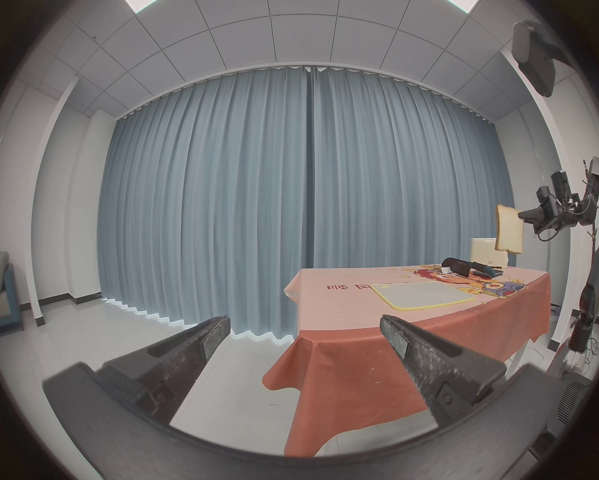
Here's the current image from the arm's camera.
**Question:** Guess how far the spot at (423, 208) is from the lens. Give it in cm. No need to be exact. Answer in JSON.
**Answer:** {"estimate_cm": 128}

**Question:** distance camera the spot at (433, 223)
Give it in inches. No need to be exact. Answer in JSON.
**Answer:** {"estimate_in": 51}

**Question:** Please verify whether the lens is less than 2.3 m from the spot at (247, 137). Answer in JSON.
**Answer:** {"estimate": true}

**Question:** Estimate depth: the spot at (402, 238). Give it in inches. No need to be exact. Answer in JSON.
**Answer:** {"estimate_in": 51}

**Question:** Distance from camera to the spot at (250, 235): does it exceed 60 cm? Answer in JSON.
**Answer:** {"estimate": true}

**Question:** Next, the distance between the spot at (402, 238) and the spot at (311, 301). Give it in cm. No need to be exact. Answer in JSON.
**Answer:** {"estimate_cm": 128}

